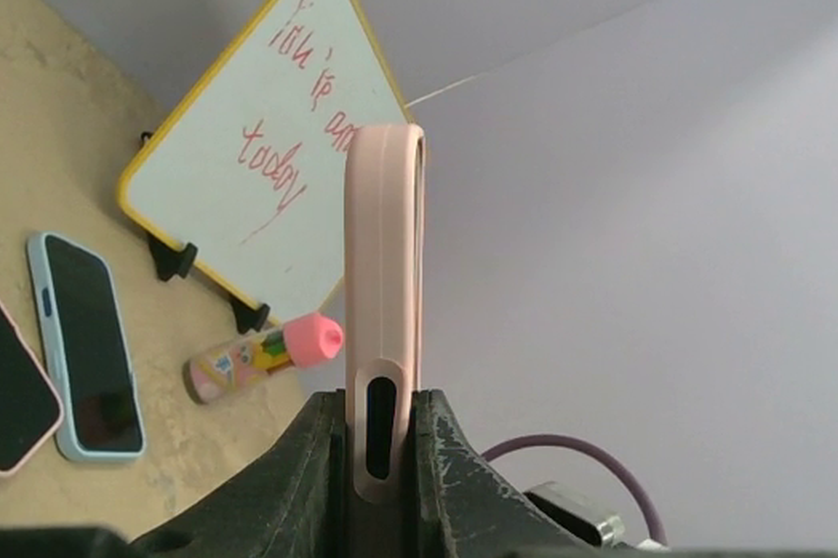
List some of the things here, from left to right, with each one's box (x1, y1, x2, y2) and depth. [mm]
1. light blue smartphone: [27, 232, 146, 462]; 435 mm
2. black display stand: [141, 131, 270, 334]; 591 mm
3. small bottle with pink cap: [182, 312, 344, 405]; 563 mm

